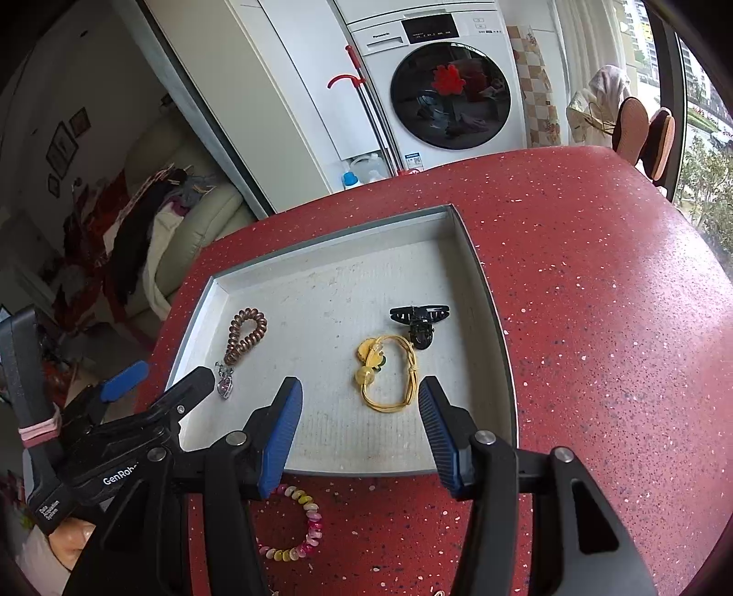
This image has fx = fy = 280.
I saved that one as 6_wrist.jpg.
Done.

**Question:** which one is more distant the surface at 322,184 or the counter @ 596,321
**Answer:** The surface at 322,184

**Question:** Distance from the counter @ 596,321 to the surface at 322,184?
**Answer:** 99.7 cm

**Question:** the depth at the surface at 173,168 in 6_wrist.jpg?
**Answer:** 94.3 cm

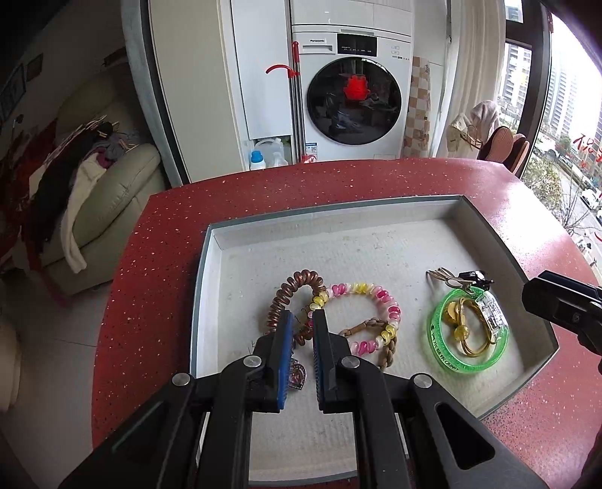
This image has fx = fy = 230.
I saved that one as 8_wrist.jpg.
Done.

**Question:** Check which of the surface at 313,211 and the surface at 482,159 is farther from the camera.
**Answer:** The surface at 482,159

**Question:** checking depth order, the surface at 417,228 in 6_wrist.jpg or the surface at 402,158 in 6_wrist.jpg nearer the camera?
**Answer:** The surface at 417,228 in 6_wrist.jpg

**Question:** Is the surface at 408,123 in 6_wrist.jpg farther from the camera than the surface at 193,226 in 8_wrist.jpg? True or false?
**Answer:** True

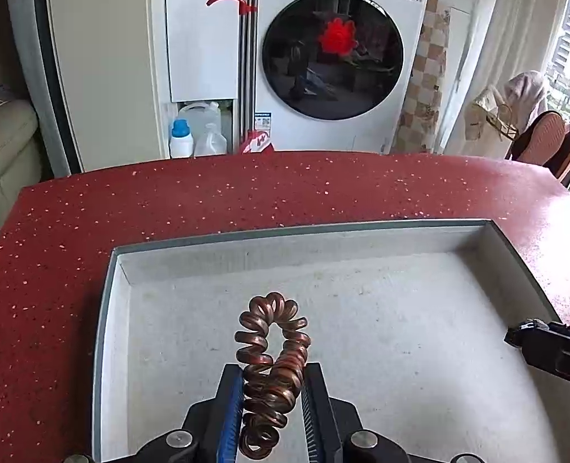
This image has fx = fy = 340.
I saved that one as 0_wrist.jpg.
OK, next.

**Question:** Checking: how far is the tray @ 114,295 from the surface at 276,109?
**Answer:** 111.3 cm

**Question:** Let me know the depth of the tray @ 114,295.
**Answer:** 17.9 cm

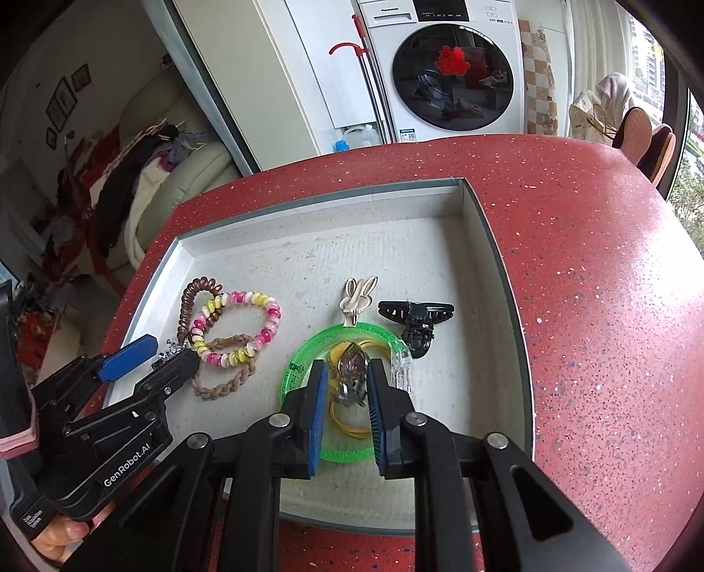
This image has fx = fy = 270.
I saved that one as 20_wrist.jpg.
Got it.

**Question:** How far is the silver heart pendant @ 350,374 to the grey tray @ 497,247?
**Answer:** 10.6 cm

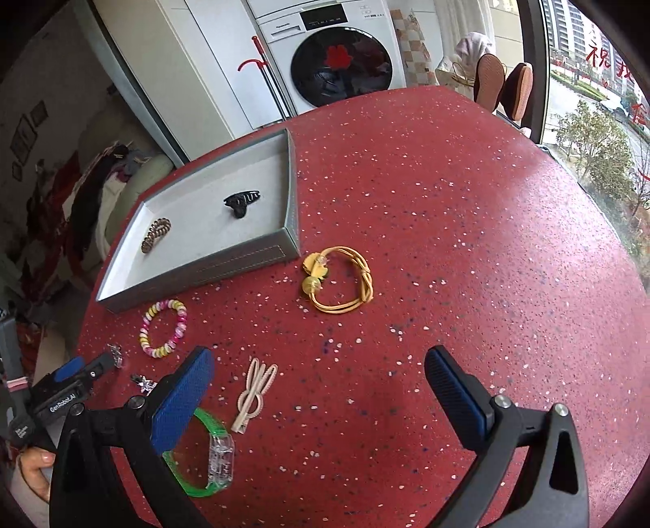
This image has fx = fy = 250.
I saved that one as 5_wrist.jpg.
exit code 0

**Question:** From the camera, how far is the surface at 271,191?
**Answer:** 27.5 cm

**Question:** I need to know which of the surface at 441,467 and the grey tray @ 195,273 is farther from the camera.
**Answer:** The grey tray @ 195,273

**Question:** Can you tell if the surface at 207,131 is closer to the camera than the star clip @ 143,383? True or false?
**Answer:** False

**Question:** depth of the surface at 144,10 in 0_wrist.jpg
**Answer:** 64.3 cm

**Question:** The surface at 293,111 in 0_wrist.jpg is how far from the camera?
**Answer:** 119.7 cm

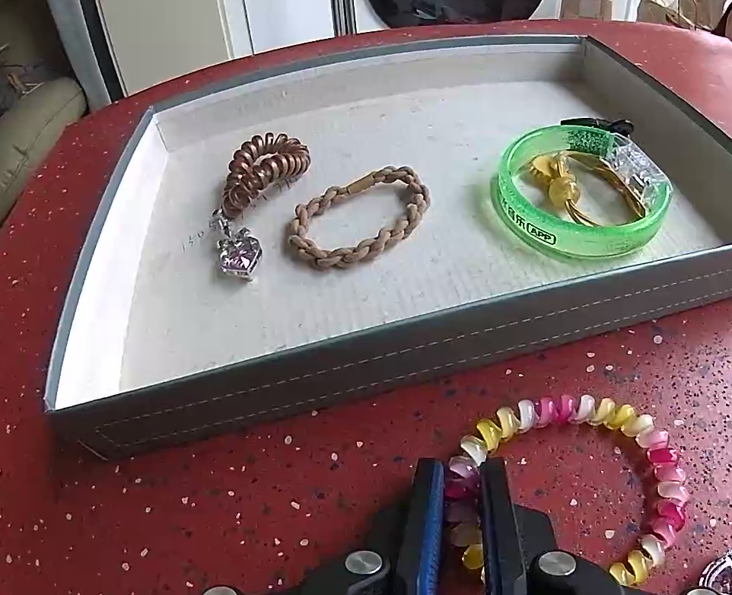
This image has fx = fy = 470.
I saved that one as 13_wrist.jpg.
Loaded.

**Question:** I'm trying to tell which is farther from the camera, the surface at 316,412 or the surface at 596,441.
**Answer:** The surface at 316,412

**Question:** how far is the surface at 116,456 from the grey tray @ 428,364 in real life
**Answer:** 11.3 cm

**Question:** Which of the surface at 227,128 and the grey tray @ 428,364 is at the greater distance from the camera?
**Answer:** The surface at 227,128

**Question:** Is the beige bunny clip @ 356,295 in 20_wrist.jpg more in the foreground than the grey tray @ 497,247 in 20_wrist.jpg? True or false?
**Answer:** False

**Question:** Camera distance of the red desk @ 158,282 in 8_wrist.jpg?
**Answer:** 21.4 cm

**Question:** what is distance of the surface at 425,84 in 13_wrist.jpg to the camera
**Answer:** 27.7 cm

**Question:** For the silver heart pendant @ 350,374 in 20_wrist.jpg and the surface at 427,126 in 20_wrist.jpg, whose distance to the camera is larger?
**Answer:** The surface at 427,126 in 20_wrist.jpg

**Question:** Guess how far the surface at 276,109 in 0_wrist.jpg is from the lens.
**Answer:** 118.2 cm

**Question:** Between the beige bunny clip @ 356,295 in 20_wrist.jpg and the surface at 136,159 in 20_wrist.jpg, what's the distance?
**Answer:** 118.5 cm

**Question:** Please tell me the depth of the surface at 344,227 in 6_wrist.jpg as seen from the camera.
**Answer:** 33.4 cm

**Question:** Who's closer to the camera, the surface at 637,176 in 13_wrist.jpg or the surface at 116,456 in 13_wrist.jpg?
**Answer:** The surface at 116,456 in 13_wrist.jpg

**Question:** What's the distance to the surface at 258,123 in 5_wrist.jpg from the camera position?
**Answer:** 117.6 cm

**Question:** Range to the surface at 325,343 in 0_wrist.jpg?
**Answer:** 19.4 cm

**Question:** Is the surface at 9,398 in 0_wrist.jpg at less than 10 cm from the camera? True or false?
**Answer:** False

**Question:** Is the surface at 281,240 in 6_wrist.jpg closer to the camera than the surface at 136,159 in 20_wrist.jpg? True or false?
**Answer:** True

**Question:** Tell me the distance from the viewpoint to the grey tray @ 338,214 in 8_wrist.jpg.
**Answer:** 22.4 cm

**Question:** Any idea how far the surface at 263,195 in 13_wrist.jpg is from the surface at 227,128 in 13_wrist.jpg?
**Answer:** 8.8 cm

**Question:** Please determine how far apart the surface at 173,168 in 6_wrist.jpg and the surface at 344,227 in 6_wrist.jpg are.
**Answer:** 115.2 cm

